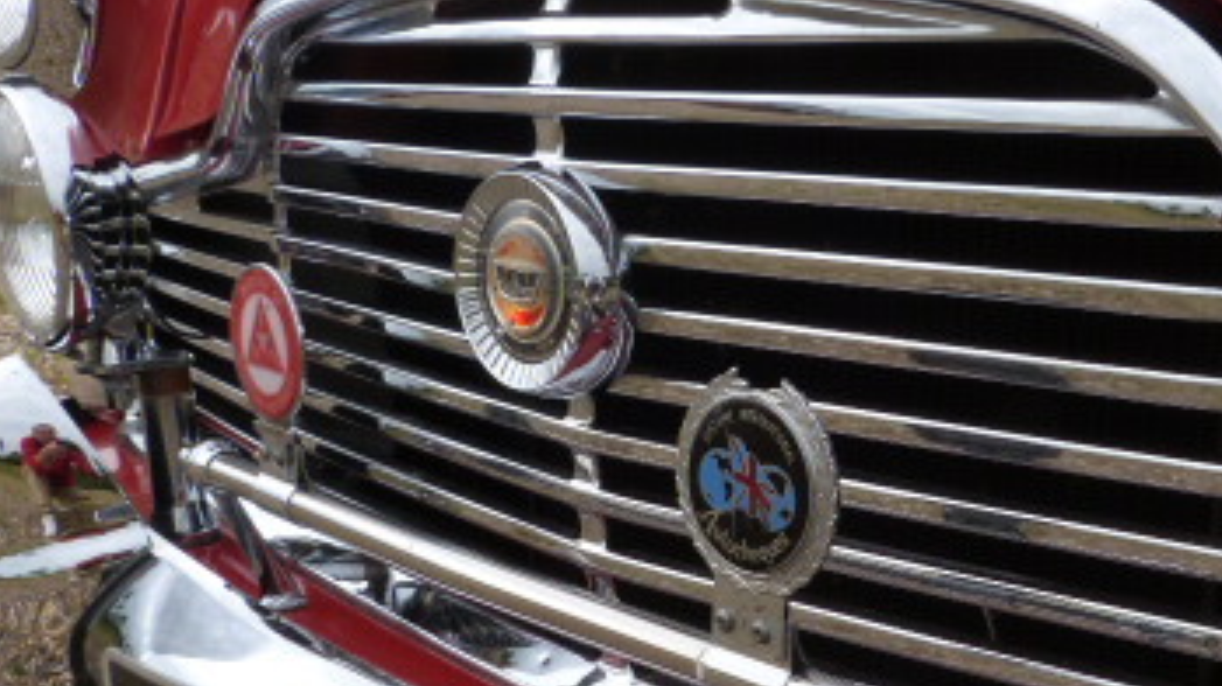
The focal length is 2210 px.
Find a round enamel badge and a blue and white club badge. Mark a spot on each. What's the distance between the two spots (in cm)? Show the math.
Round enamel badge: pixel (540, 285), depth ≈ 85.0 cm
Blue and white club badge: pixel (758, 484), depth ≈ 81.1 cm
Difference across the image ≈ 11.6 cm
Depth difference = 85.0 - 81.1 = 3.9 cm
Total distance = √(difference across the image² + depth difference²) = √(11.6² + 3.9²) = 12.2 cm
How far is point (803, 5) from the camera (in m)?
0.764
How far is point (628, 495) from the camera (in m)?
0.897
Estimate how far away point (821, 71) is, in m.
0.785
